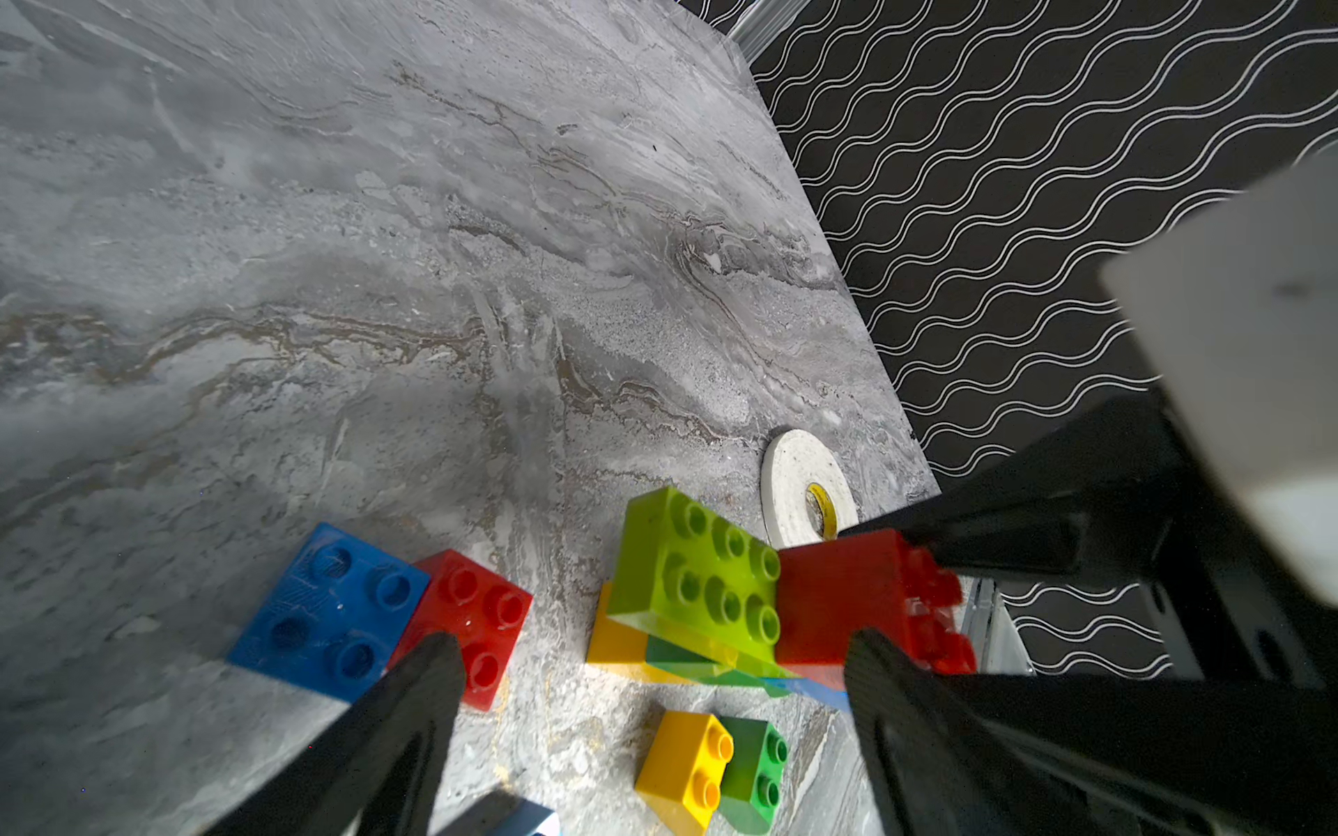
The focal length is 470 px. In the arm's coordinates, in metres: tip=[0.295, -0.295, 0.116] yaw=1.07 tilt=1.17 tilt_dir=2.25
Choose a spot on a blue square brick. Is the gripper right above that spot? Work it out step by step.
Blue square brick: pixel (329, 612)
Spot straight below the gripper: (511, 673)
Gap right in the image: about -0.049 m
Gap up in the image: about 0.011 m
Image right, in the arm's axes = (cos(yaw), sin(yaw)) = (cos(1.07), sin(1.07)) = (0.480, 0.877)
Image up, in the arm's axes = (-sin(yaw), cos(yaw)) = (-0.877, 0.480)
Move = gap right * image right + gap up * image up = -0.049 * (0.480, 0.877) + 0.011 * (-0.877, 0.480) = (-0.033, -0.038) m
Goal = tip + move = (0.295, -0.295) + (-0.033, -0.038) = (0.262, -0.333) m
Length of the move = sqrt((-0.033)^2 + (-0.038)^2) = 0.050 m
Lined up (within 0.02 m)? 0.050 >= 0.02, so no
